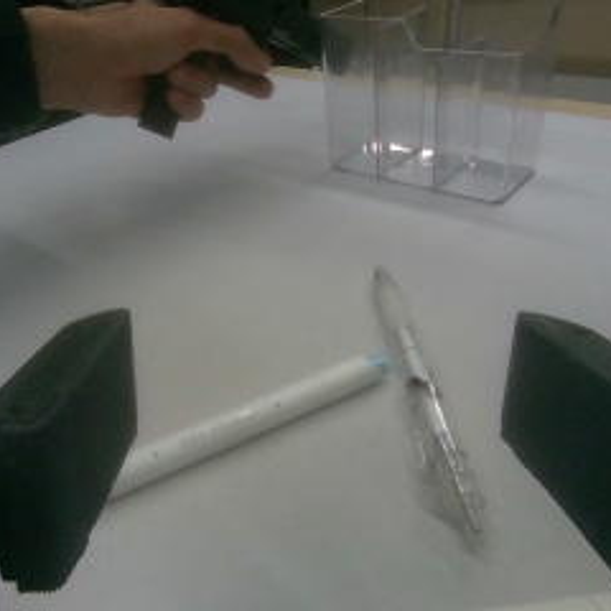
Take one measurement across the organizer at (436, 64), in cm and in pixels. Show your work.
Real size ≈ 13.1 cm
Edges: (327, 100), (543, 100)
Size in pixels = 543 - 327 = 216 px
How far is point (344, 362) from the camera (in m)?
0.226
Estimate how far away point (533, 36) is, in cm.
31.7
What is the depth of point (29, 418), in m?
0.065
